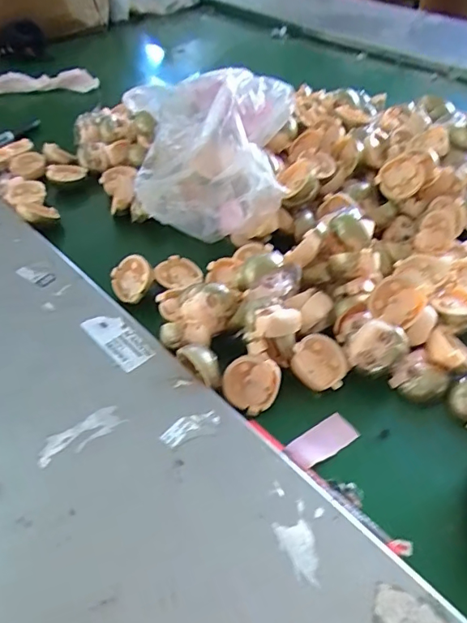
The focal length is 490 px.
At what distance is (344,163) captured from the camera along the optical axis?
601mm

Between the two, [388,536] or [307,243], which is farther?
[307,243]

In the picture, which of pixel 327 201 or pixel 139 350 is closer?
pixel 139 350

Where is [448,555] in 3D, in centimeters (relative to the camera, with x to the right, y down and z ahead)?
(15.2, 17.2, 34.9)

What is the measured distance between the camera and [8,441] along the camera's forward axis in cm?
40.1

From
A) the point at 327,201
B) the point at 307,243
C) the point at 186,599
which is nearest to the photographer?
the point at 186,599

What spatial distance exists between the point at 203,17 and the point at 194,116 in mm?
827

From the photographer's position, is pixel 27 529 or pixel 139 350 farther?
pixel 139 350

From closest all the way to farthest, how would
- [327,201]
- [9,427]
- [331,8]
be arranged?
1. [9,427]
2. [327,201]
3. [331,8]

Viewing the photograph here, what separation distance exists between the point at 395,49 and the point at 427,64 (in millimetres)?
70

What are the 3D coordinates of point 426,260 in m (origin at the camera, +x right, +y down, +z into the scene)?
(0.192, -0.050, 0.488)

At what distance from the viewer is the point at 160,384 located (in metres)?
0.417

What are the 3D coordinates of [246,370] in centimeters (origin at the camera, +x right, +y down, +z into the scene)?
(1.1, 5.1, 42.6)

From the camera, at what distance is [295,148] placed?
613mm

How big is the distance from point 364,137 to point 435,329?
0.941ft

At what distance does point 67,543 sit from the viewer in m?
0.327

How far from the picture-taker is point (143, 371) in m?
0.428

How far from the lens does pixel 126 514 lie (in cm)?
34.1

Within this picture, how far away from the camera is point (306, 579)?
1.019 ft

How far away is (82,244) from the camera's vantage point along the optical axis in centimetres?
62.7

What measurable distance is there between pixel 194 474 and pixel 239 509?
0.042 meters

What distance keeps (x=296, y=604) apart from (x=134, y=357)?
23.1cm
